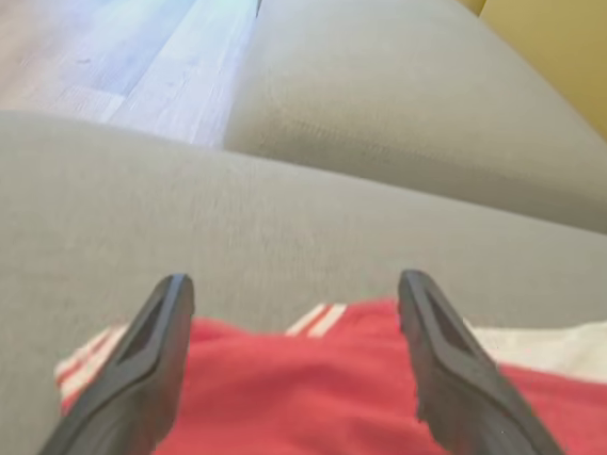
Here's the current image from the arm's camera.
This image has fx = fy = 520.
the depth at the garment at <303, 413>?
0.179 m.
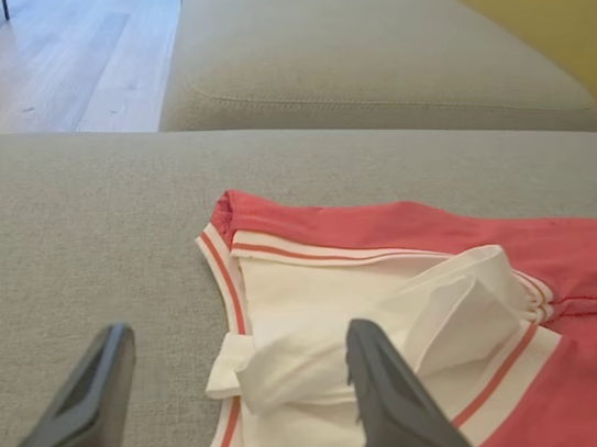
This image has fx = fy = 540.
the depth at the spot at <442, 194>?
0.374 m.
